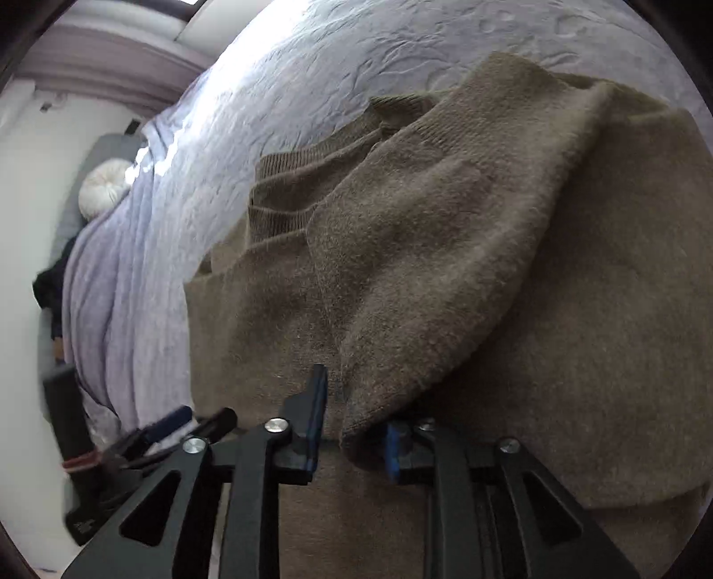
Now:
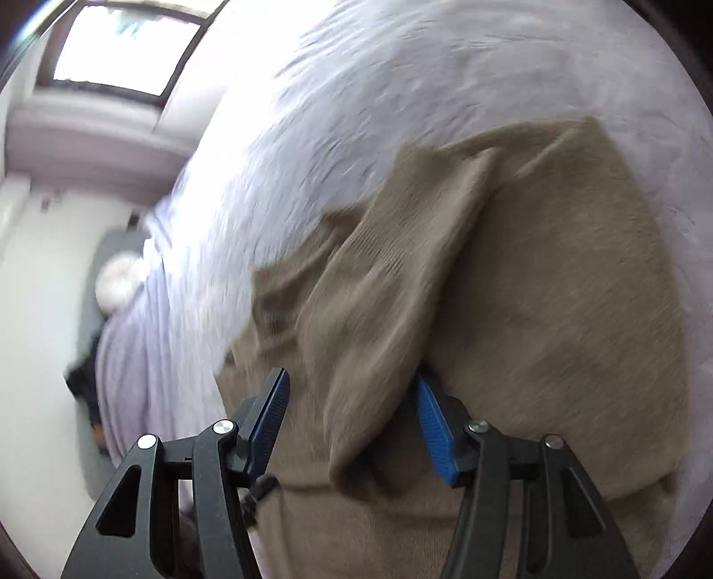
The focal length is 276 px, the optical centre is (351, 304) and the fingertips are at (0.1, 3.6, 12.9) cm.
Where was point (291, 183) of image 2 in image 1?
[330, 77]
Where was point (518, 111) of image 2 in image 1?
[617, 74]
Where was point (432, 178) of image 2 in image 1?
[527, 90]
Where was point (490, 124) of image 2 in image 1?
[588, 73]
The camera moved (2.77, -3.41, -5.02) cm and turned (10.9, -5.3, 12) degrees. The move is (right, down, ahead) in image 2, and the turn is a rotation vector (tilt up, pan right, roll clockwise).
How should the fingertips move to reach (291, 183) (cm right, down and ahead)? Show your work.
In image 1: (330, 77)
Lens distortion: too large to triangulate
Depth ~ 29.3 cm
Right of the camera ~ -7.0 cm
Down from the camera ~ -14.1 cm
From the fingertips = (right, down, depth) - fingertips = (-7.0, -14.1, 29.3) - (0.1, 3.6, 12.9) = (-7.1, -17.7, 16.4) cm
Between the fingers? no
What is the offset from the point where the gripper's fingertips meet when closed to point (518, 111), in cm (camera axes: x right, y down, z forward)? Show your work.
In image 1: (617, 74)
Lens distortion: too large to triangulate
Depth ~ 11.6 cm
Right of the camera ~ 10.4 cm
Down from the camera ~ -12.2 cm
From the fingertips = (right, down, depth) - fingertips = (10.4, -12.2, 11.6) - (0.1, 3.6, 12.9) = (10.3, -15.8, -1.3) cm
Between the fingers? no
